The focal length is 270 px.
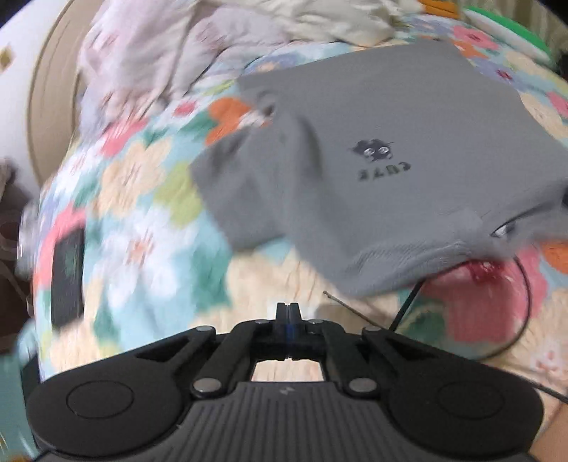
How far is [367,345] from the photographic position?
0.085 meters

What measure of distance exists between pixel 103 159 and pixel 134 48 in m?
0.262

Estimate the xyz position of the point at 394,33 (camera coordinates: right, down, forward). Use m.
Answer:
(0.287, -0.568, 0.491)

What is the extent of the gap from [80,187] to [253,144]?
37.1 cm

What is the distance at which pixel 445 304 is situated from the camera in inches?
7.77

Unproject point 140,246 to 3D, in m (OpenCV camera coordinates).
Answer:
(-0.184, -0.002, 0.301)

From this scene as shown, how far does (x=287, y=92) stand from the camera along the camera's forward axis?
1.315ft

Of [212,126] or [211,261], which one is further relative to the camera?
[212,126]

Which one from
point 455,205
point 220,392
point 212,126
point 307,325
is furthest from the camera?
point 212,126

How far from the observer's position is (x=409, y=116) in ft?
1.037

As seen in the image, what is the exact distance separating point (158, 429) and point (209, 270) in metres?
0.228

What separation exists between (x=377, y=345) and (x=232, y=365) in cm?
4.6

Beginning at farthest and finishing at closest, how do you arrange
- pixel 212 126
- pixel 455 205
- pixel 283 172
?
pixel 212 126 → pixel 283 172 → pixel 455 205

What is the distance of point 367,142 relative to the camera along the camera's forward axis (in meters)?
0.305

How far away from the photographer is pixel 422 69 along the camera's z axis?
377 mm

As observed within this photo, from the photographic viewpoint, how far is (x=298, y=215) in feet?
0.890

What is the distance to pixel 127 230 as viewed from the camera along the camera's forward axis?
0.321m

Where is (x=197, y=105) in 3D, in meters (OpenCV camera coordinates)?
(-0.178, -0.287, 0.459)

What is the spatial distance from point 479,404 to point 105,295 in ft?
1.175

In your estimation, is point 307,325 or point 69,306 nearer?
point 307,325

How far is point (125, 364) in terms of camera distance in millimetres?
62

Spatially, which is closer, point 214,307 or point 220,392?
point 220,392

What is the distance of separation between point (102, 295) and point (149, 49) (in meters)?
0.520
